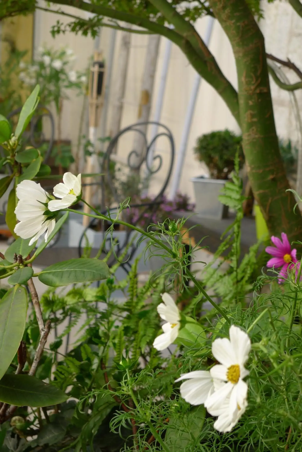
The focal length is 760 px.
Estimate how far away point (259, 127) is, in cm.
168.2
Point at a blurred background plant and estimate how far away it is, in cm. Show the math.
Location: (55, 93)
Edge pixels: (50, 48), (62, 172)
Apparent size = √((62 - 50)² + (172 - 48)²) = 125 px
True size ≈ 69.5 cm
Depth = focal length · true size / apparent size = 760 · 69.5 / 125 = 422.6 cm
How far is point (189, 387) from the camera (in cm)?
139.2
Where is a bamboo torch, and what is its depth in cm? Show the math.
Location: (93, 119)
Edge pixels: (85, 224), (99, 52)
Apparent size = √((99 - 85)² + (224 - 52)²) = 173 px
True size ≈ 81.4 cm
Depth = focal length · true size / apparent size = 760 · 81.4 / 173 = 357.6 cm
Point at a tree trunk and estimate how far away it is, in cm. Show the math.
Location: (145, 97)
Edge pixels: (135, 169), (155, 34)
Apparent size = √((155 - 135)² + (169 - 34)²) = 136 px
True size ≈ 66.5 cm
Depth = focal length · true size / apparent size = 760 · 66.5 / 136 = 371.6 cm
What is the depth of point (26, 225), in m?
1.486
